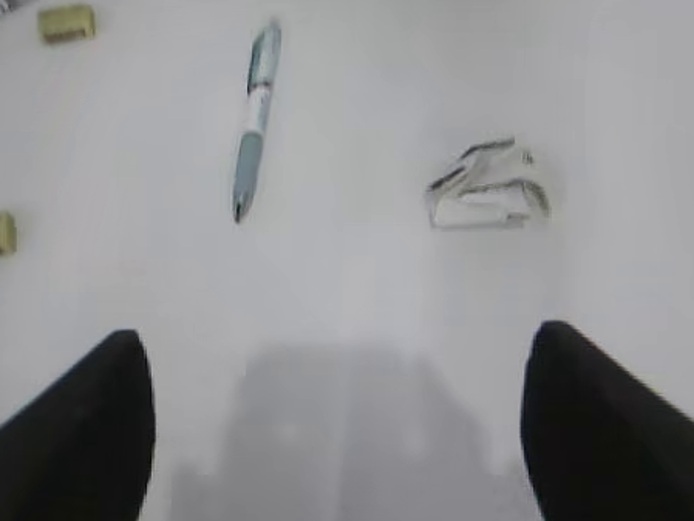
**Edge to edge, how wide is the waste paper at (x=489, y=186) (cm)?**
I'd estimate 5.7 centimetres.

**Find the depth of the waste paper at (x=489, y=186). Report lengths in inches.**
It's about 15.1 inches away.

